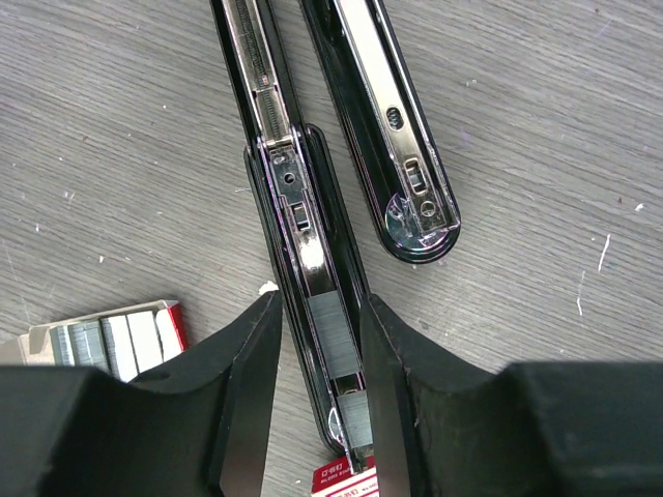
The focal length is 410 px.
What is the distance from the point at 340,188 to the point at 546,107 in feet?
0.32

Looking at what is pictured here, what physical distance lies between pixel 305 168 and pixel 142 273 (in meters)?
0.10

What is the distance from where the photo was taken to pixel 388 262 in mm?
188

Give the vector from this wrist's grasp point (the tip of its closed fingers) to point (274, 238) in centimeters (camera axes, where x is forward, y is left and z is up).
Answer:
(3.0, 2.1, 2.4)

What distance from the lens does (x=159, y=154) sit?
0.19 meters

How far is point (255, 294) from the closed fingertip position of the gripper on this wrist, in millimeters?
53

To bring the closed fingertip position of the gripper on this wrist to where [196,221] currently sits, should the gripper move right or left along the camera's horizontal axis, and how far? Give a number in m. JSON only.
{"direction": "left", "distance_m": 0.059}

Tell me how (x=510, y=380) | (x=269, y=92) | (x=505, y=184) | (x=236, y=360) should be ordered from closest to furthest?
1. (x=510, y=380)
2. (x=236, y=360)
3. (x=269, y=92)
4. (x=505, y=184)

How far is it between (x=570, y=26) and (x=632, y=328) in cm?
13.8

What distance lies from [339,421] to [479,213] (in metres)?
0.11

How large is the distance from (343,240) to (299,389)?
7.5cm

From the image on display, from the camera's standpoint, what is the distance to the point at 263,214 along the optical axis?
0.18 metres

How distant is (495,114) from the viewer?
0.18 meters

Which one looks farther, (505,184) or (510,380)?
(505,184)

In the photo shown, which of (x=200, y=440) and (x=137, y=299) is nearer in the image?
(x=200, y=440)

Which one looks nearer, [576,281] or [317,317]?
[317,317]

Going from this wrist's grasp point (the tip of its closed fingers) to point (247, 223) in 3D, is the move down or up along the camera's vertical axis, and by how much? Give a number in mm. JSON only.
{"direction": "up", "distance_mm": 32}

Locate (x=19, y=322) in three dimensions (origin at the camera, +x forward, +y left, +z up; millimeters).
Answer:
(199, 151, -34)

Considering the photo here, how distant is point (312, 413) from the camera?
0.20 m

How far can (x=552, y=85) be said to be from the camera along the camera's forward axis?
0.18 meters

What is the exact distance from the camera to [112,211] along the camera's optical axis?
192 millimetres

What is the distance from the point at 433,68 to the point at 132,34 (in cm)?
13.8

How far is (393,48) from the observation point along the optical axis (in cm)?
15.3

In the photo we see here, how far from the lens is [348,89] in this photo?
0.17 metres

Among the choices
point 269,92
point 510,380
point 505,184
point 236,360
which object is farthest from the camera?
point 505,184

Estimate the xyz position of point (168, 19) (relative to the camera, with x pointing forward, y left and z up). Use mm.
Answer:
(183, 72, 107)

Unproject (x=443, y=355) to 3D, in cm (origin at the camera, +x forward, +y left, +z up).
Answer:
(8.8, -2.6, -2.2)
